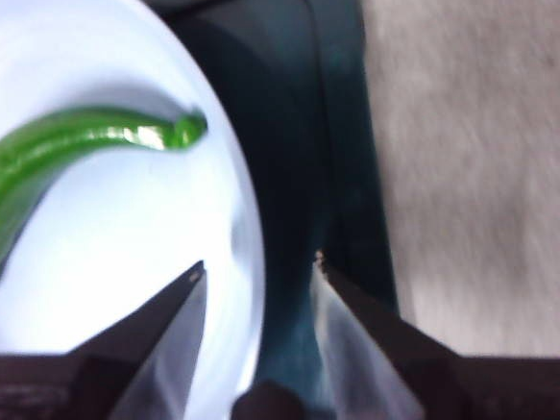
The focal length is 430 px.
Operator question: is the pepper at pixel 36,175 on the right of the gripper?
no
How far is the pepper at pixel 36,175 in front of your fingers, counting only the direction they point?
4.9 cm
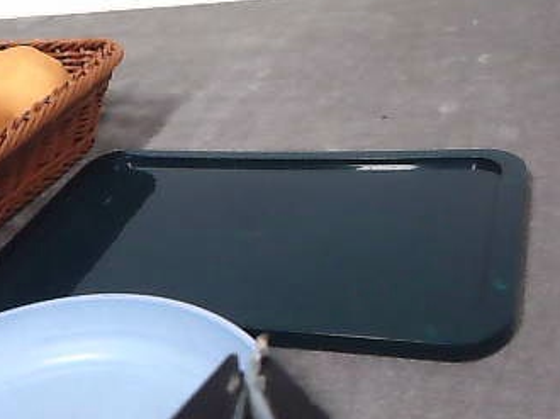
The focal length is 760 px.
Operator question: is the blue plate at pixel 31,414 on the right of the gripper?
no
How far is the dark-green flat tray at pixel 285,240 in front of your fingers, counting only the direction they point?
25.6 cm
